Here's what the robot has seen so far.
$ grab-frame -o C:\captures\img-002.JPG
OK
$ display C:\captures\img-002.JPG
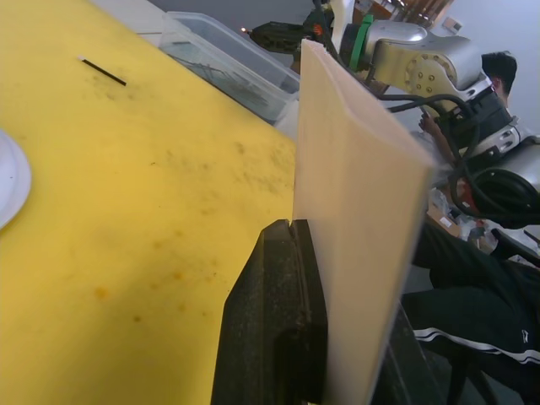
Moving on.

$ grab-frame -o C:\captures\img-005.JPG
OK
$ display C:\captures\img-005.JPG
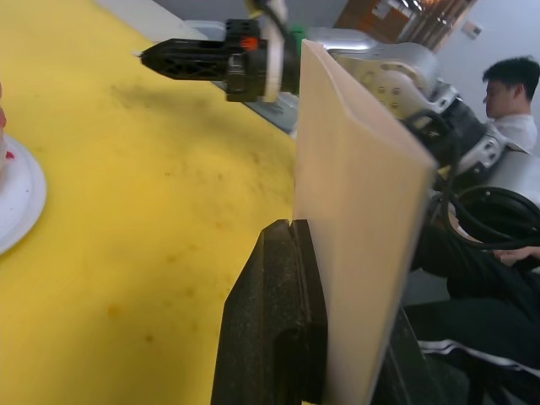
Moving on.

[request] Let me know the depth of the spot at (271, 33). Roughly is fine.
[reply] roughly 259 mm
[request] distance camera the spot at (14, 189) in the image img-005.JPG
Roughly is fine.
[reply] roughly 169 mm
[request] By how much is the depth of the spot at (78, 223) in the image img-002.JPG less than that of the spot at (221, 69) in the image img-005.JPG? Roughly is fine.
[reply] 89 mm
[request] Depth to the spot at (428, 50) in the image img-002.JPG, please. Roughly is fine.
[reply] roughly 324 mm
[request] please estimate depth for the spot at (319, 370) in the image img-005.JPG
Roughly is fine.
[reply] roughly 61 mm
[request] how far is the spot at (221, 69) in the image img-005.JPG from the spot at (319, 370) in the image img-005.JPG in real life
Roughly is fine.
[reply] roughly 262 mm
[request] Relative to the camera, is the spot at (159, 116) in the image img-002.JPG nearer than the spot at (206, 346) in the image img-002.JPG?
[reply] no
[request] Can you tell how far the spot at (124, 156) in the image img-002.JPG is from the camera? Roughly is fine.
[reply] roughly 246 mm
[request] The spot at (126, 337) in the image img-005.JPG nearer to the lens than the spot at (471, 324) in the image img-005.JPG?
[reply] yes
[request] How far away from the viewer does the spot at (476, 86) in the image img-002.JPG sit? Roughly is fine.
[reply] roughly 326 mm
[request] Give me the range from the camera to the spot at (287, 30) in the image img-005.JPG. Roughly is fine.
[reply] roughly 262 mm
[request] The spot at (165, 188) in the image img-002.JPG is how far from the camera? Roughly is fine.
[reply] roughly 244 mm
